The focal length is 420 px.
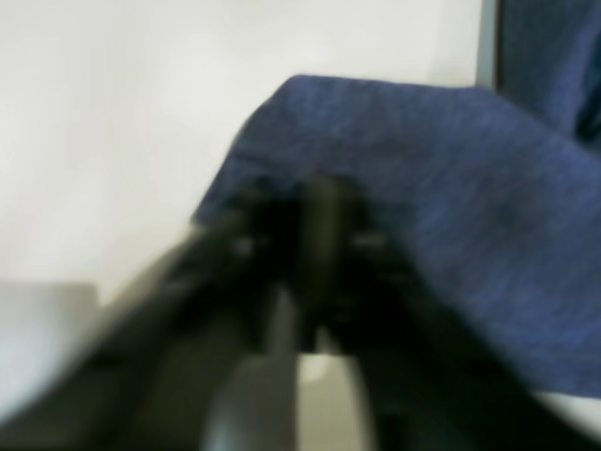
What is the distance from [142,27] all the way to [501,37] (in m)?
0.123

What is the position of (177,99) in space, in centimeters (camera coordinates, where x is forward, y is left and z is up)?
(12.4, 3.7, 3.7)

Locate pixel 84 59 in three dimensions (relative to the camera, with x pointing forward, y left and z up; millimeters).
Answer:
(118, 61, 47)

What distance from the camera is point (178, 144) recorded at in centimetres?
12.4

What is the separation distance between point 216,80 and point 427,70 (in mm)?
75

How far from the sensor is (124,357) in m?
0.063

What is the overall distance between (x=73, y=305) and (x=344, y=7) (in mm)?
125

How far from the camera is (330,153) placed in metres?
0.125

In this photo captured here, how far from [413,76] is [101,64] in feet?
0.330

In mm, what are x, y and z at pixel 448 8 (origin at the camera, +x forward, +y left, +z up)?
(151, -54, 79)

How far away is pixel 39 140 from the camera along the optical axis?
0.114 m

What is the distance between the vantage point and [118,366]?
0.200ft

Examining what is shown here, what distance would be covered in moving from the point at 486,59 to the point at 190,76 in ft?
0.351

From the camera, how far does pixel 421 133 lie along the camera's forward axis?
4.98 inches

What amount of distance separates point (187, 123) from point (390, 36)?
3.02 inches

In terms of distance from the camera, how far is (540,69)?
135mm

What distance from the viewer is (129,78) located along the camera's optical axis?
4.76 inches

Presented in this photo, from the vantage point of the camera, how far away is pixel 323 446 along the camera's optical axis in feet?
0.415
